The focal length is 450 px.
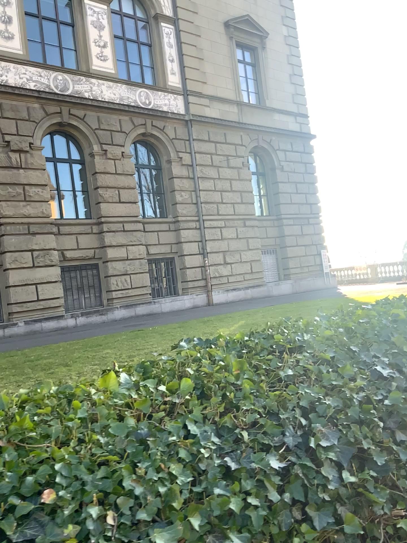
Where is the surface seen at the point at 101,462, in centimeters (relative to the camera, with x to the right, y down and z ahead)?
(-24, 47, 108)

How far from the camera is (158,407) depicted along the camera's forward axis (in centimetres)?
137

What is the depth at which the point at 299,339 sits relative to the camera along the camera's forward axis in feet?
6.35

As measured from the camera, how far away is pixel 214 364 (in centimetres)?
164

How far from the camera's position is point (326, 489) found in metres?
1.19

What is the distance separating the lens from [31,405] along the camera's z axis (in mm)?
1303

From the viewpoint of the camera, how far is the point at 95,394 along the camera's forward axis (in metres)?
1.39

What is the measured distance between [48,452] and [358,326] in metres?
1.54

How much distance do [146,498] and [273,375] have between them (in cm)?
71

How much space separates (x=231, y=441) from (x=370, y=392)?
60 cm

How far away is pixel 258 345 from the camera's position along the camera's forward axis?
1832mm

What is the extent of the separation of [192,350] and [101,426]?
0.67m

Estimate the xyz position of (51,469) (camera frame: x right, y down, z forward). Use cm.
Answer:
(-35, 47, 105)

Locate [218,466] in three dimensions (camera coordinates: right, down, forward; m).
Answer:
(0.04, 0.52, 1.18)

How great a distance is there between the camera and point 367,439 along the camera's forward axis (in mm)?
1416

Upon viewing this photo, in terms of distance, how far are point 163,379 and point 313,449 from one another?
521mm

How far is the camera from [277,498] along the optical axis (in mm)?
1127
